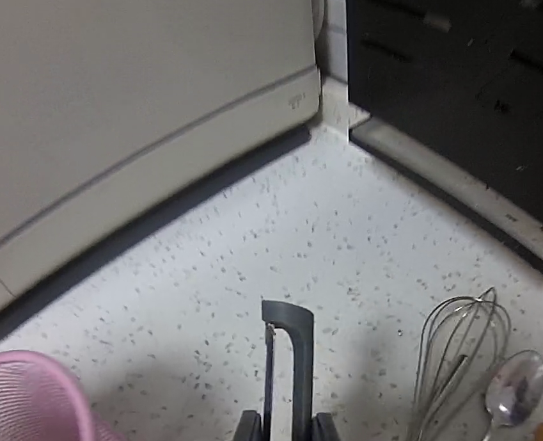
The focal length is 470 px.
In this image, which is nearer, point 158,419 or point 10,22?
point 10,22

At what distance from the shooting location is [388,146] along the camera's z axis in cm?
29.7

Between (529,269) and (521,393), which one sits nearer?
(521,393)

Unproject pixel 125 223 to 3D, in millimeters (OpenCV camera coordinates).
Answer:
(-102, 0, 326)

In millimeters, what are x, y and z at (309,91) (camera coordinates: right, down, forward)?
(29, -103, 369)

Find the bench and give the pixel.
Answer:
(360,264)

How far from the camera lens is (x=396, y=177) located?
0.35m

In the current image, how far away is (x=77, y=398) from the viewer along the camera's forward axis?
15.0 centimetres

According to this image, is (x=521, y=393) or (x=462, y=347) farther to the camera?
(x=462, y=347)

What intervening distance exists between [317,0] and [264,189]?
14.9 centimetres

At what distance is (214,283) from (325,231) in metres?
0.08

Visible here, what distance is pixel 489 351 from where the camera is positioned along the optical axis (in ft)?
0.80

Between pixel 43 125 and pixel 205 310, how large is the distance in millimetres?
148

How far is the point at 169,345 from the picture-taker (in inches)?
10.72

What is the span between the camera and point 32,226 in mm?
273

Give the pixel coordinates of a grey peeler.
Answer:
[290,367]

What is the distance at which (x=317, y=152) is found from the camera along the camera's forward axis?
1.248 feet

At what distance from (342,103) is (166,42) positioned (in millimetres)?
153

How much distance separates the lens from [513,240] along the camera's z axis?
23.5 centimetres
